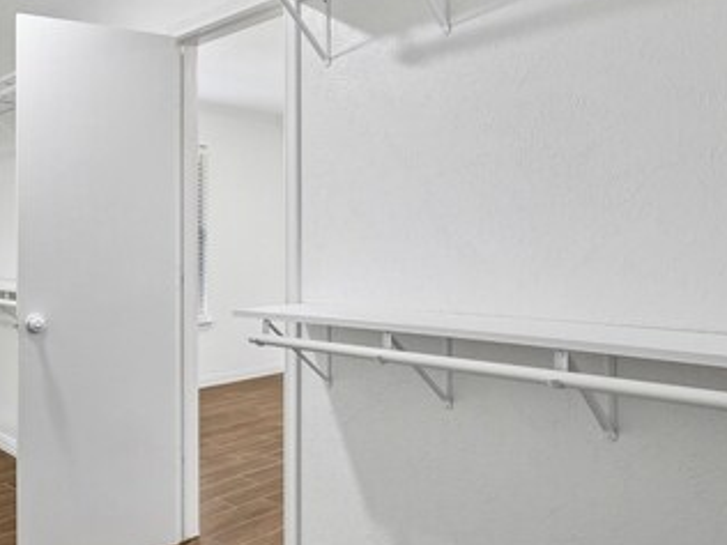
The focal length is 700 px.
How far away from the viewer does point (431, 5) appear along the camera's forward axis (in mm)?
1776

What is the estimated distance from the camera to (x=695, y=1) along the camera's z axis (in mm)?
1527

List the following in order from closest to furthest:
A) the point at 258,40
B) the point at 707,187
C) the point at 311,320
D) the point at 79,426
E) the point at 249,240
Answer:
the point at 707,187 < the point at 311,320 < the point at 79,426 < the point at 258,40 < the point at 249,240

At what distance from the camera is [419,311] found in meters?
1.94

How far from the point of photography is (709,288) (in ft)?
5.08

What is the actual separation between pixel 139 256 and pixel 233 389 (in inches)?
131

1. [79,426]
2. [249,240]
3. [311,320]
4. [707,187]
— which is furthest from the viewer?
[249,240]

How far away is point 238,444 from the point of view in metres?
4.17

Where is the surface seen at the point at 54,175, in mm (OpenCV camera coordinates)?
(-1130, -352, 2387)

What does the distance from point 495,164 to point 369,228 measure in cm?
42

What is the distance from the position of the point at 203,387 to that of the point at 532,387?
443 cm

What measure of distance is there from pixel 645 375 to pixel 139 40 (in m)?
2.06

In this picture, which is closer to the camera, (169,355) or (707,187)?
(707,187)

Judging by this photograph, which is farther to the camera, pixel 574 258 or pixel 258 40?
pixel 258 40

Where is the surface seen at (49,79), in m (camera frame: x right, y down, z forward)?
(-1.14, -0.70, 2.36)

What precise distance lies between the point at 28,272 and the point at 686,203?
2011mm

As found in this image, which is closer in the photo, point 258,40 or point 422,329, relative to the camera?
point 422,329

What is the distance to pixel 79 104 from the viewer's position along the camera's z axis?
243cm

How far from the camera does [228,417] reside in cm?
482

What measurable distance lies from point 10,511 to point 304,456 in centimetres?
165

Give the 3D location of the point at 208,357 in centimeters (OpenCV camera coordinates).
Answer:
(-134, 72, 585)

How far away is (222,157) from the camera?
5.81 metres

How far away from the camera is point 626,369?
64.0 inches
